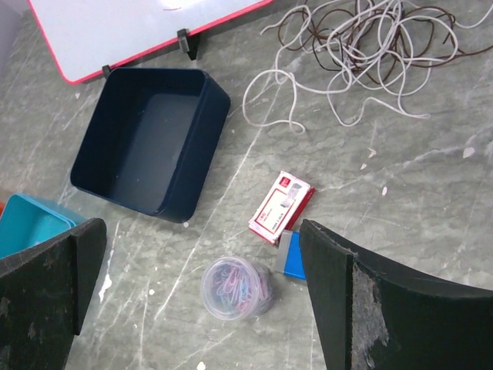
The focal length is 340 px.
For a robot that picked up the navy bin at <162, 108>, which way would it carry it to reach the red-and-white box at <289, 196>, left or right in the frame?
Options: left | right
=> right
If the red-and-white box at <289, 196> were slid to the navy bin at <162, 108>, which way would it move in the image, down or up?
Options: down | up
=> up
